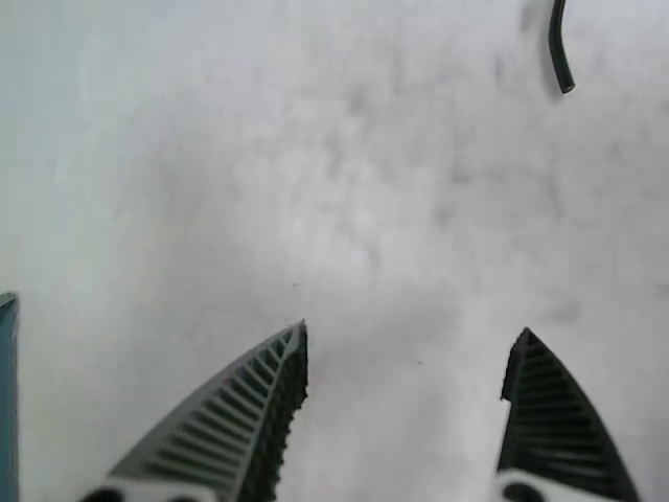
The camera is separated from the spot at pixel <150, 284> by 18.4 centimeters.
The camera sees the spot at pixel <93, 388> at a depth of 18.2 centimeters.
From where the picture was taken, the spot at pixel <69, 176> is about 20.5 centimeters away.
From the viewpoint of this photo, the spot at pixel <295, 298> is 16.7 centimeters away.
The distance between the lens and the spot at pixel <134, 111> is 20.2 centimeters.
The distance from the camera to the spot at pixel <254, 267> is 17.4 centimeters.
